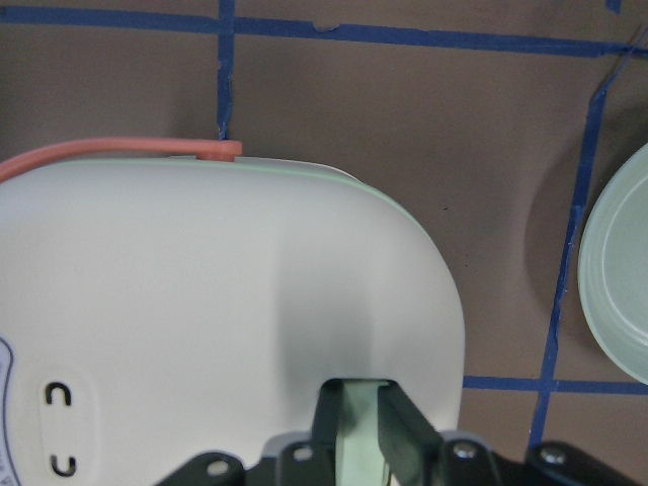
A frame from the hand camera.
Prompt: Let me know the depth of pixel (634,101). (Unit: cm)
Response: 30.6 centimetres

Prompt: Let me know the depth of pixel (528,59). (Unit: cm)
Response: 29.8 centimetres

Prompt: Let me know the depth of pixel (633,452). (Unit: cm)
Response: 36.3 centimetres

